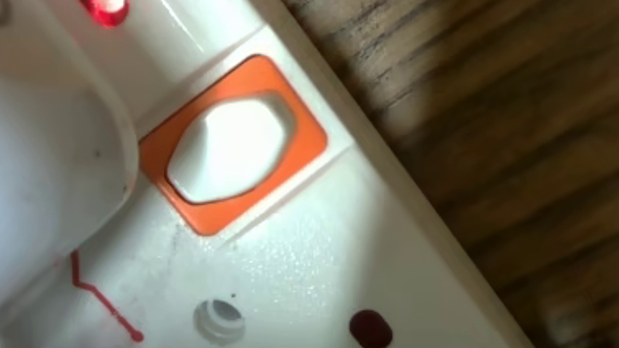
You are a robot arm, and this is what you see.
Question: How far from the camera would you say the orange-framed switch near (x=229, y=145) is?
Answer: 0.071 m

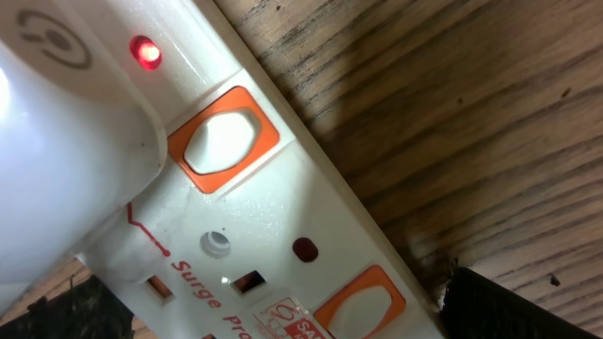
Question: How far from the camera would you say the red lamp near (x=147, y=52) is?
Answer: 0.063 m

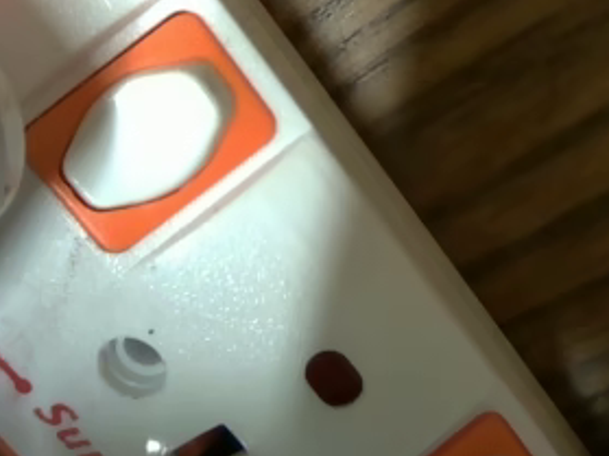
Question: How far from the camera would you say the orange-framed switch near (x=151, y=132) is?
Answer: 0.069 m

